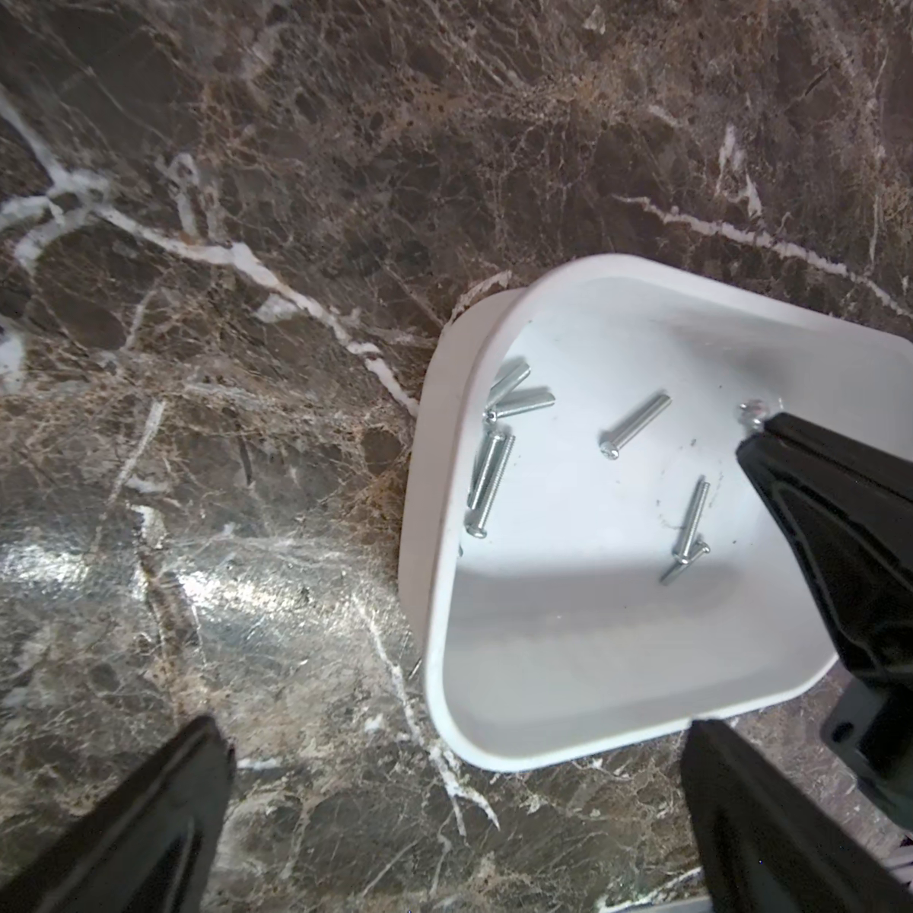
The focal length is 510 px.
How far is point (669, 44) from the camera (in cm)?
20.7
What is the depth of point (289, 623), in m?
0.200
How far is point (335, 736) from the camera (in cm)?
22.2
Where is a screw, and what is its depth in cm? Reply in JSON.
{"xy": [628, 429], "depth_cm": 24.5}
